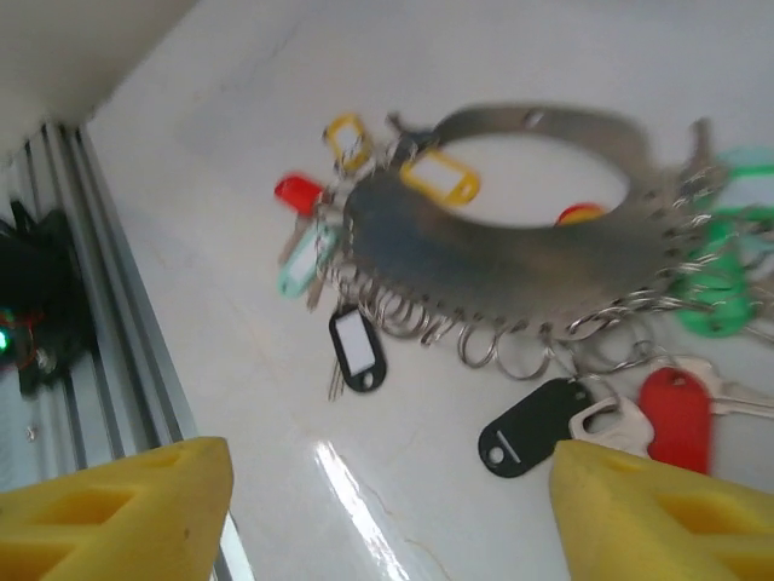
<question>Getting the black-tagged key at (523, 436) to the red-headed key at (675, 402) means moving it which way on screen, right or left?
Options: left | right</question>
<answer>right</answer>
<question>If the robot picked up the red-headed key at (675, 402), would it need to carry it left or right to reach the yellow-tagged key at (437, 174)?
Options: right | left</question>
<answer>left</answer>
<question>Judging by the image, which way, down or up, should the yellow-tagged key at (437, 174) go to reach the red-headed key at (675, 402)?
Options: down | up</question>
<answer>down</answer>
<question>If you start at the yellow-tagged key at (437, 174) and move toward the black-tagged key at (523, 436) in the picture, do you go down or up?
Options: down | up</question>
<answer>down</answer>
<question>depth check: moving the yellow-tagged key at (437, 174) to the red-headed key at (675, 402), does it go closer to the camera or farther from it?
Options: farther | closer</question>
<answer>closer</answer>
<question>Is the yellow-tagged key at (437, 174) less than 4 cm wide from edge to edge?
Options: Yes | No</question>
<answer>Yes</answer>
